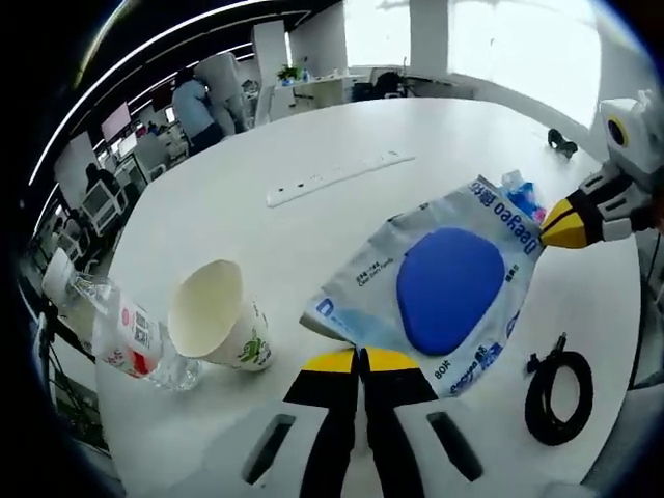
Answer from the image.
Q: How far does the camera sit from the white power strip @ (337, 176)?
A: Approx. 35.2 centimetres.
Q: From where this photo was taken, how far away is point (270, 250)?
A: Approx. 25.4 centimetres.
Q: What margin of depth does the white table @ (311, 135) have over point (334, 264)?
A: Approx. 27.8 centimetres.
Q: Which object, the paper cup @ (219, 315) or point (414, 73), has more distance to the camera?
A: Point (414, 73).
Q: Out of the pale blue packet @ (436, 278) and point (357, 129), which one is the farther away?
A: Point (357, 129).
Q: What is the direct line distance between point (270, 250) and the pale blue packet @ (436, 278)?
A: Approx. 19.4 centimetres.
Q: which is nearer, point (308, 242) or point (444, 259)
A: Point (444, 259).
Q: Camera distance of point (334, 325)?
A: Approx. 12.0 centimetres.
